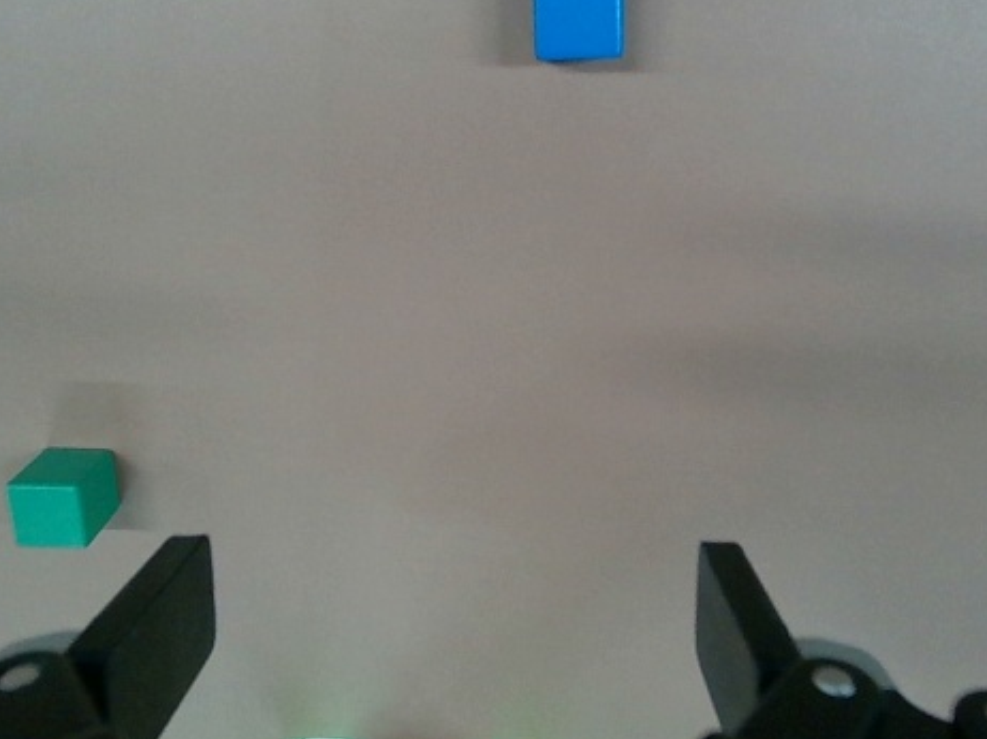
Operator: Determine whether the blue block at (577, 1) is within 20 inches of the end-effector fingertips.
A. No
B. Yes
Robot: B.
